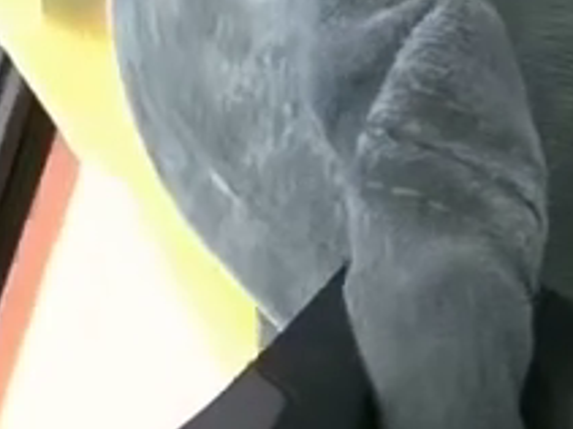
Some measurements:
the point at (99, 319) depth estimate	10.6 inches.
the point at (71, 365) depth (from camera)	10.6 inches.
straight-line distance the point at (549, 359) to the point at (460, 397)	0.3 inches.
